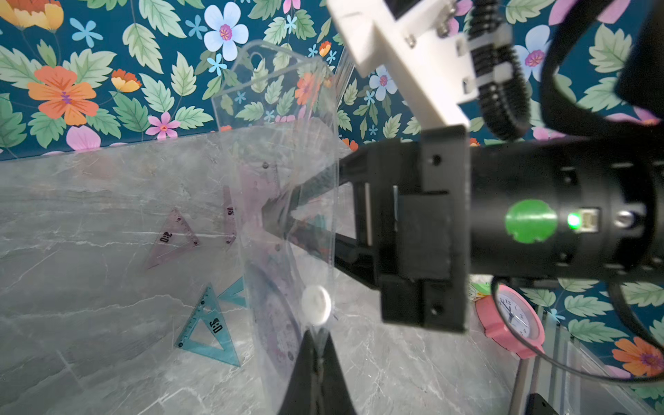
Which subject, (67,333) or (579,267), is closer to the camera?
(579,267)

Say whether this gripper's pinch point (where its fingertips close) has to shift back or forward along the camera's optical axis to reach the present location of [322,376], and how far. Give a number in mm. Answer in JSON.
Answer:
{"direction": "back", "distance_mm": 27}

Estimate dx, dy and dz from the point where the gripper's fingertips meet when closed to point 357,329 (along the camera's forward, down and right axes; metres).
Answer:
(0.260, 0.123, 0.055)

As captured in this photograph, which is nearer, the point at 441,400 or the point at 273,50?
the point at 441,400

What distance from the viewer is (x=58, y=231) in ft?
0.99

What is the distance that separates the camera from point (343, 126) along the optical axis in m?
0.76

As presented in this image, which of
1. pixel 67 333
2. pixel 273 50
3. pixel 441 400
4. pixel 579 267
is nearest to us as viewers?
pixel 579 267

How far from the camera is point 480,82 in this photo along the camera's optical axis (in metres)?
0.10

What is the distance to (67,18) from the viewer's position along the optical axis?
30.4 centimetres

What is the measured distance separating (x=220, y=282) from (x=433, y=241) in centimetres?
32.1

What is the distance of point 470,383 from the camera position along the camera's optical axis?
14.33 inches

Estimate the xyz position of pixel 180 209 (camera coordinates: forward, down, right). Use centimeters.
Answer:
(38.1, 0.1, -23.0)

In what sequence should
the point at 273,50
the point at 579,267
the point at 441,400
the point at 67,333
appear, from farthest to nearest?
1. the point at 273,50
2. the point at 441,400
3. the point at 67,333
4. the point at 579,267

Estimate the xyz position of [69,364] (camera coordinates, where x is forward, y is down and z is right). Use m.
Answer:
(0.233, 0.148, -0.254)

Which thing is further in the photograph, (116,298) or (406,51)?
(116,298)

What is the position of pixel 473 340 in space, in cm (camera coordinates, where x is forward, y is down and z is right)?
(41.4, 22.1, 27.4)

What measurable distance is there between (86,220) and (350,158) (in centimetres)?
40.2

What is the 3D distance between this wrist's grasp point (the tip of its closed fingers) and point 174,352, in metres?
0.26

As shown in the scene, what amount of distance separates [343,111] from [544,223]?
2.369 ft

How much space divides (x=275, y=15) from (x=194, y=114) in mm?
254

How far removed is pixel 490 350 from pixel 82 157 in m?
0.76

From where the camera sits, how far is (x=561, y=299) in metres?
0.48

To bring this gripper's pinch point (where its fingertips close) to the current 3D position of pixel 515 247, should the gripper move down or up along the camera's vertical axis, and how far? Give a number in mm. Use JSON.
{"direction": "up", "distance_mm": 37}

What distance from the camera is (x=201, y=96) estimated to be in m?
0.48

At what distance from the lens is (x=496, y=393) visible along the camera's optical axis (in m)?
0.37

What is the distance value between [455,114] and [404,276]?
67 millimetres

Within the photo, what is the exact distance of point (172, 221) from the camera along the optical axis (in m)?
0.36
